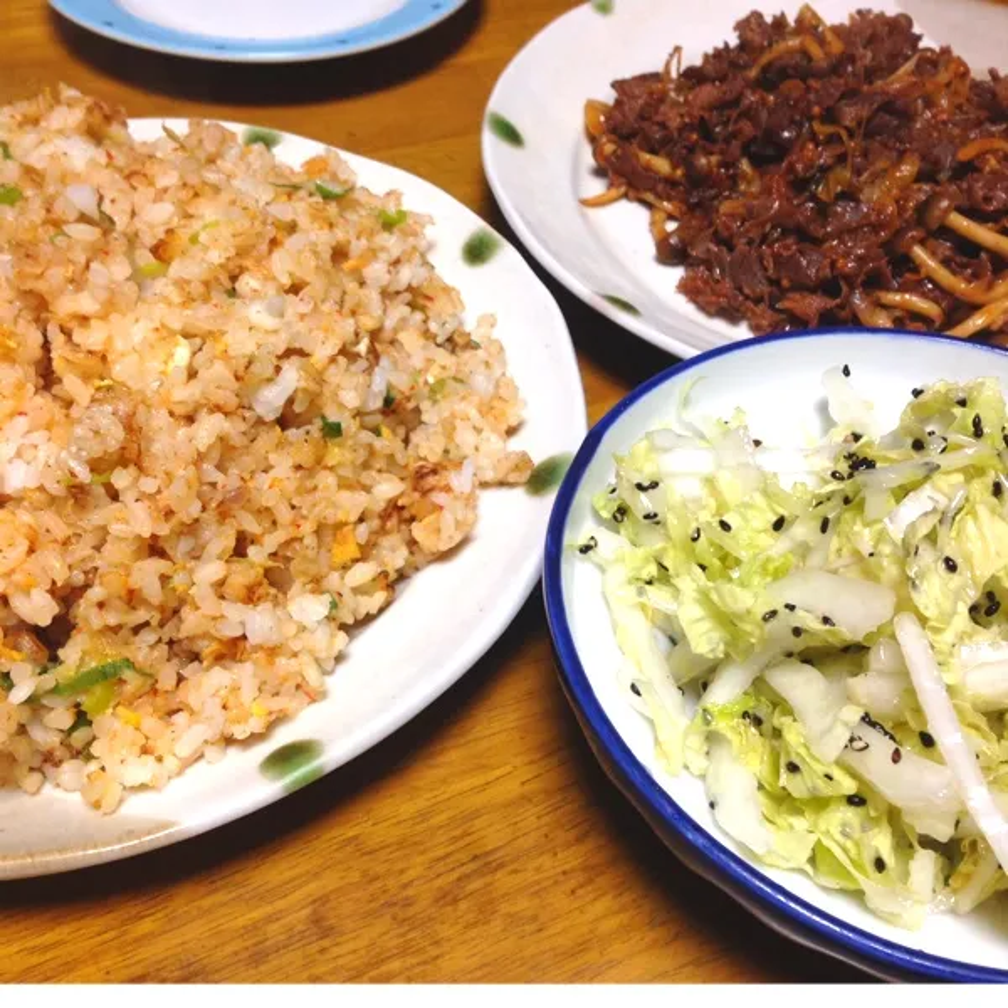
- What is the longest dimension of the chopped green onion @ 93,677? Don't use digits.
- two centimetres
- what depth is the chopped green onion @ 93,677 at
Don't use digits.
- thirty-six centimetres
